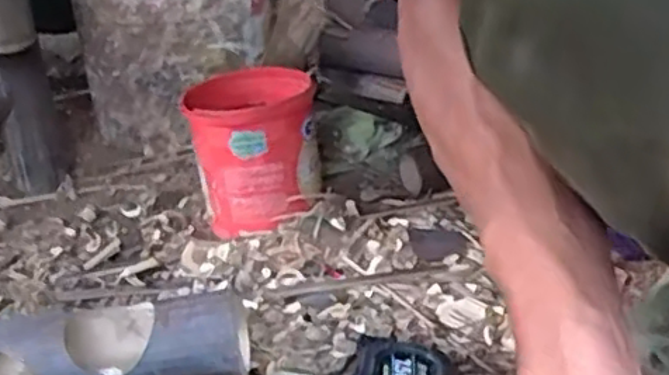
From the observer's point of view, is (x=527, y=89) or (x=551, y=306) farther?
(x=551, y=306)

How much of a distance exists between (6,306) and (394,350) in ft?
1.328

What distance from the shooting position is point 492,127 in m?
0.344

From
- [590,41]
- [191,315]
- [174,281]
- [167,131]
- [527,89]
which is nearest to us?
[590,41]

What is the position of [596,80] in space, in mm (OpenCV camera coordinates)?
(63, -26, 198)

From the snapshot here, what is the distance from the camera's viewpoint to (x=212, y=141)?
83.0 centimetres

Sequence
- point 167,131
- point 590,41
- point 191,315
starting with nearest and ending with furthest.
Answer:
point 590,41, point 191,315, point 167,131

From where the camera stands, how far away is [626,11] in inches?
6.98

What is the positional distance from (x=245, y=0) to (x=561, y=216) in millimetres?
834

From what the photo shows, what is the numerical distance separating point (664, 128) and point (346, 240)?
0.634 meters

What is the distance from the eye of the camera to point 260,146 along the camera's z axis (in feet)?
2.704

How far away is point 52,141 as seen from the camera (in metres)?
1.059

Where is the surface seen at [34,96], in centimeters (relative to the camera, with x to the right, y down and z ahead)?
(-37.9, -11.5, 102.4)

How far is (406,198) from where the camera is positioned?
0.950 metres

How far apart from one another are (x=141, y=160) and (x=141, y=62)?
0.425 feet

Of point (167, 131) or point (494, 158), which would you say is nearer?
point (494, 158)

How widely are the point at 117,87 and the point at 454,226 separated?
1.677 feet

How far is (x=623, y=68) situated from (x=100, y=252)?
2.478 feet

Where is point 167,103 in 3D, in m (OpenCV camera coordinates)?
(-0.225, -0.114, 1.098)

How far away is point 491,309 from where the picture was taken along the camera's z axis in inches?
28.31

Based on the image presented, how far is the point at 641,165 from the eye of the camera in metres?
0.224

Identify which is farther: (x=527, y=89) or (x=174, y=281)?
(x=174, y=281)

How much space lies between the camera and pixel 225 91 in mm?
874
